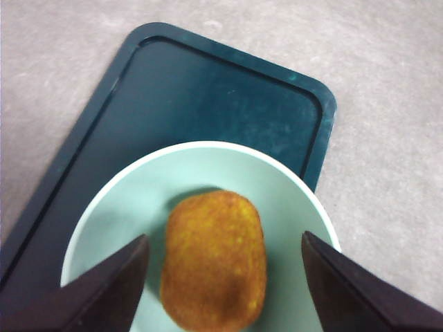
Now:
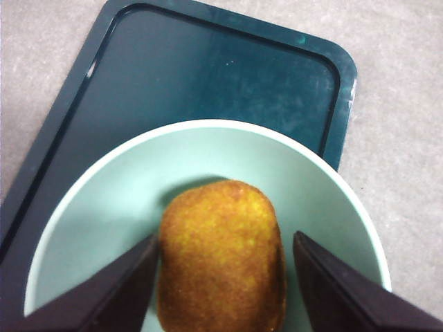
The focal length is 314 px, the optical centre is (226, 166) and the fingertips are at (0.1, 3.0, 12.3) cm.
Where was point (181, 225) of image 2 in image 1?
[184, 225]
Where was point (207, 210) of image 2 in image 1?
[206, 214]
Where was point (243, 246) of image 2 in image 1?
[233, 243]
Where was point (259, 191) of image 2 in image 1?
[248, 201]
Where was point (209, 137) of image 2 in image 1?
[212, 155]
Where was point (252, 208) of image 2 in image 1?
[241, 214]
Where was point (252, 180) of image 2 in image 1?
[242, 191]
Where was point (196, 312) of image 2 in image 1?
[193, 294]
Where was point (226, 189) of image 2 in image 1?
[222, 197]
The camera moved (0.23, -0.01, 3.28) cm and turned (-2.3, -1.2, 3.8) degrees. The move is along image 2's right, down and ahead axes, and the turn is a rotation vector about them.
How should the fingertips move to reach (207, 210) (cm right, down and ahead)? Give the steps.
Match in image 1: (206, 214)
Lens distortion: small
Corrected for the turn = (206, 214) rotated by (2.3, 1.2, -3.8) degrees = (215, 202)
Disparity in x = 215 − 207 = 8 px, too small to triangulate
Depth by eye ≈ 12.5 cm
Right of the camera = (x − centre x) × depth / focal length = (207 − 226) × 12.5 / 314 = -0.8 cm
Down from the camera = (y − centre y) × depth / focal length = (210 − 166) × 12.5 / 314 = 1.8 cm
Offset = (right, down, depth) − fingertips = (-0.8, 1.8, 12.5) − (0.1, 3.0, 12.3) = (-0.9, -1.2, 0.2) cm
Between the fingers? maybe
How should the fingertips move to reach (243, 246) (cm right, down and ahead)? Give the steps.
Match in image 1: (233, 243)
Lens distortion: small
Corrected for the turn = (233, 243) rotated by (2.3, 1.2, -3.8) degrees = (244, 229)
Disparity in y = 229 − 246 = -17 px
Pixels from centre = 229 − 166 = 63 px
Depth = (focal length × move down − pixels from centre × move ahead) / disparity = (314 × (-0.01) − 63 × 3.28) / (-17) = (-3.14 − 206.64) / (-17) = -209.78 / (-17) = 12.3 cm
Right of the camera = (x − centre x) × depth / focal length = (243 − 226) × 12.3 / 314 = 0.7 cm
Down from the camera = (y − centre y) × depth / focal length = (246 − 166) × 12.3 / 314 = 3.1 cm
Offset = (right, down, depth) − fingertips = (0.7, 3.1, 12.3) − (0.1, 3.0, 12.3) = (0.6, 0.1, 0.0) cm
Between the fingers? yes
